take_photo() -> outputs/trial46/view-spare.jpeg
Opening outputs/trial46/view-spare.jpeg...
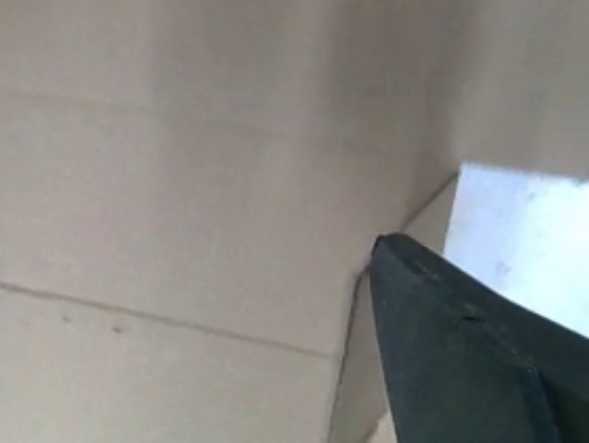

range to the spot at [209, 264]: 22.6 cm
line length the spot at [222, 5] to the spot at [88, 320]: 10.4 cm
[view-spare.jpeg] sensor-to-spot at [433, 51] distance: 19.1 cm
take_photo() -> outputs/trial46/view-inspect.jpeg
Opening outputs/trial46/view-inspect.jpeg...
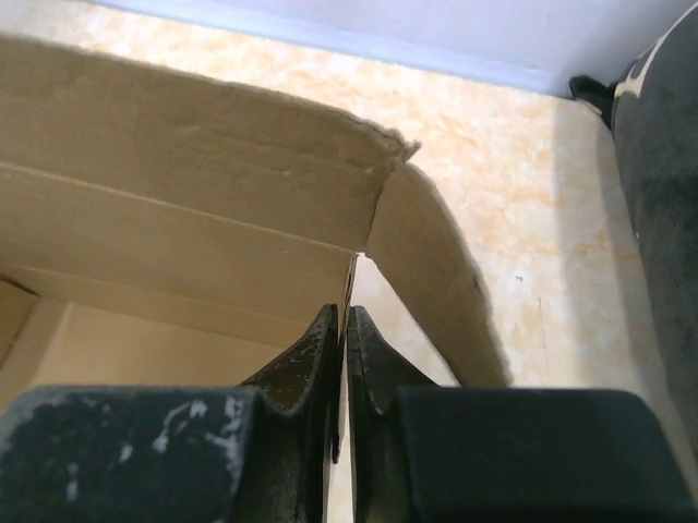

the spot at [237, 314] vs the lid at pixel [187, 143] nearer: the lid at pixel [187, 143]
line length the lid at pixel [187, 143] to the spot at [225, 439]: 12.4 cm
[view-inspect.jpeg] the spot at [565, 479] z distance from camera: 3.0 cm
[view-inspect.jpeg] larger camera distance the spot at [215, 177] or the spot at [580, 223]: the spot at [580, 223]
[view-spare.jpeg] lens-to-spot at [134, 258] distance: 22.9 cm
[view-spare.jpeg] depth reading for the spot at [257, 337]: 23.3 cm
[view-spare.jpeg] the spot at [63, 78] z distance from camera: 20.9 cm
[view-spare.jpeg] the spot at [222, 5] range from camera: 19.4 cm
